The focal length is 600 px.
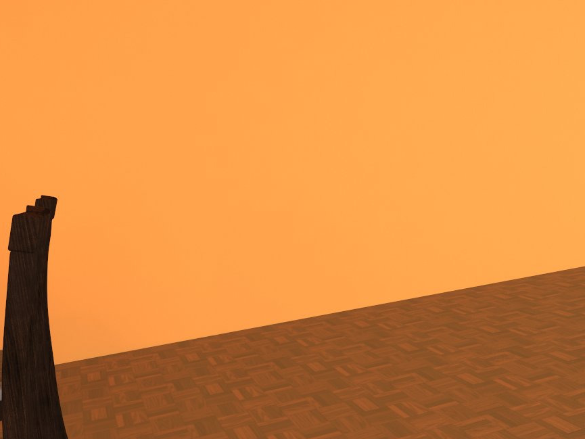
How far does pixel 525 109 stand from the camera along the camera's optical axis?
3527mm

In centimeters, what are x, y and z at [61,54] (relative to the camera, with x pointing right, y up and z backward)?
(-102, 73, -263)

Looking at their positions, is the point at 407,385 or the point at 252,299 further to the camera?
the point at 252,299

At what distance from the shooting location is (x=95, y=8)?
2664mm

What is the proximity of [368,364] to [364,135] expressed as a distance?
1.29 meters

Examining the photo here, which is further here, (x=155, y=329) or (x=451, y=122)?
(x=451, y=122)

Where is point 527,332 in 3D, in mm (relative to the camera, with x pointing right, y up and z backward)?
(1013, -486, -2599)

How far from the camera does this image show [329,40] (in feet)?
10.1

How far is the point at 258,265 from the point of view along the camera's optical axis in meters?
3.01

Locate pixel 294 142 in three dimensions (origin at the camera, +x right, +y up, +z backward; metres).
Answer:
(0.01, 0.39, -3.04)

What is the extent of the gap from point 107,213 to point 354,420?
1.50m

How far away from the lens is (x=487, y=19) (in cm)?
339

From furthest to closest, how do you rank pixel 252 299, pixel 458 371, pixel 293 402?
1. pixel 252 299
2. pixel 458 371
3. pixel 293 402

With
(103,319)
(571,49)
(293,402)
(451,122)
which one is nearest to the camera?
(293,402)

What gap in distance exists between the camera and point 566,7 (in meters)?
3.58

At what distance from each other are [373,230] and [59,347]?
1.67m

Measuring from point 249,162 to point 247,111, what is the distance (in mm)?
248

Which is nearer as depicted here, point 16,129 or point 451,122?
point 16,129

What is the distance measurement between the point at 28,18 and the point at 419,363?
218cm

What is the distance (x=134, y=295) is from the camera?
9.21 ft

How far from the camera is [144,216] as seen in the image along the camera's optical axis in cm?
280

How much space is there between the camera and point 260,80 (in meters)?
2.95

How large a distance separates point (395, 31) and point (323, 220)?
42.4 inches
